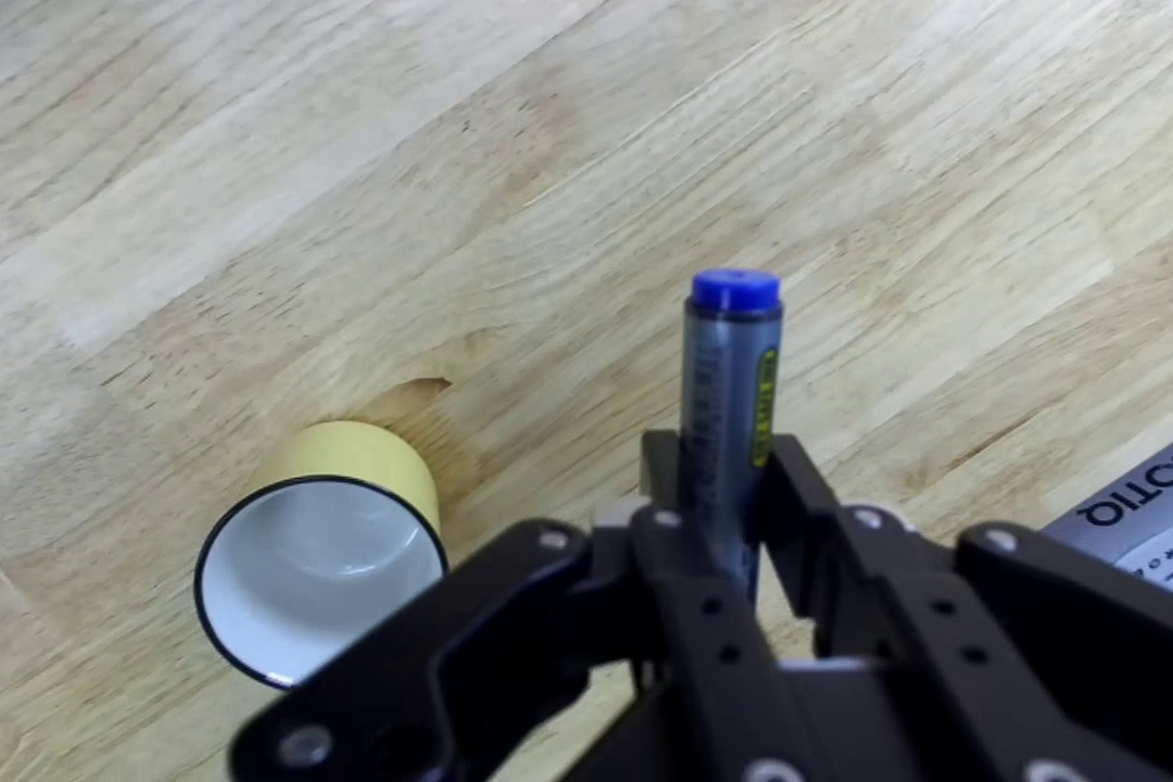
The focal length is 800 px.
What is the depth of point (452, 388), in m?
0.39
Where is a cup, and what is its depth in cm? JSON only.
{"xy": [373, 461], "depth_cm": 33.0}
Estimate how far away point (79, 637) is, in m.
0.39
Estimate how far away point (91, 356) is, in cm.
35.4
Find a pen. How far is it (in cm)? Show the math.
Pixel: (732, 368)
Edge pixels: (680, 433), (771, 438)
Size in pixels = sqrt((771 - 680)**2 + (438 - 433)**2) = 91 px
Actual size ~ 1.8 cm
Distance = focal length * actual size / size in pixels = 800 * 1.8 / 91 = 15.8 cm
